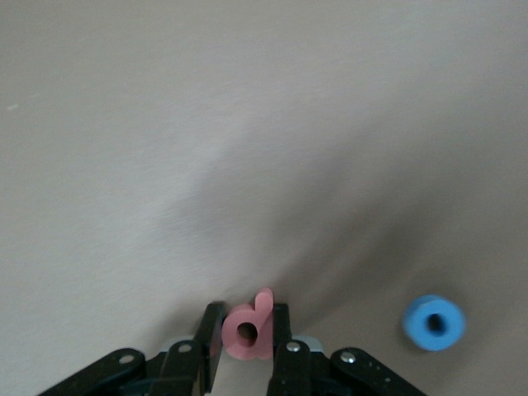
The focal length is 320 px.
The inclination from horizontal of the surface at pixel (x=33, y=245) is 0°.
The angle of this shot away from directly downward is 1°.
